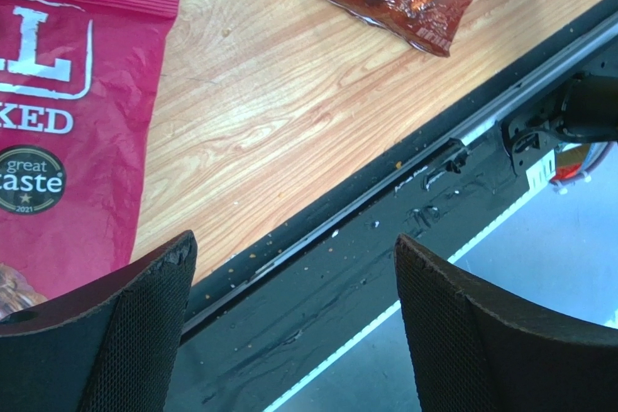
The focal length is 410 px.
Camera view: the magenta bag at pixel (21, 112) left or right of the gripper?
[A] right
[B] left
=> B
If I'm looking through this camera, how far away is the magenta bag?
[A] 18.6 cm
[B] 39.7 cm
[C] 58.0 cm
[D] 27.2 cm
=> A
